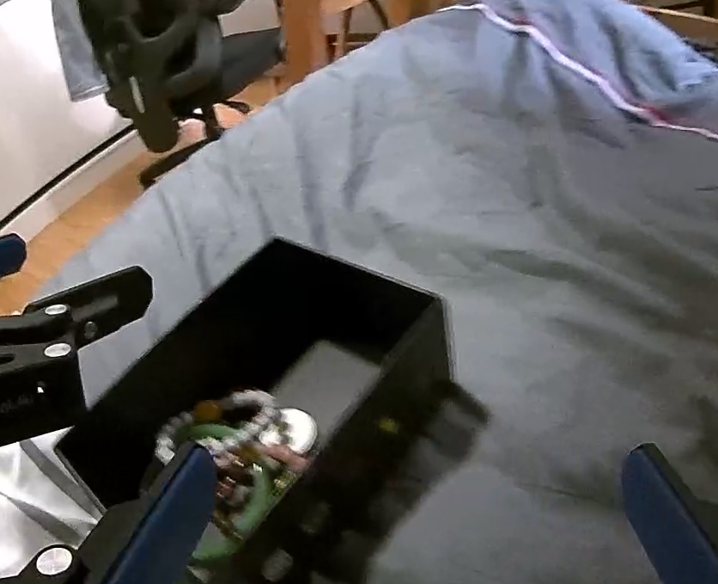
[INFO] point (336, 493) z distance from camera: 21.4 centimetres.
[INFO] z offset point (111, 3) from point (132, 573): 104.3 centimetres.
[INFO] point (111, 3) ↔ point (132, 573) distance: 144.4 centimetres.
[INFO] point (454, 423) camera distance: 26.6 centimetres.
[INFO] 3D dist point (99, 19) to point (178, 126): 39.2 centimetres.
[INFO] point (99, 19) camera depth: 113.6 centimetres.
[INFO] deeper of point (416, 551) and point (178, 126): Point (178, 126).
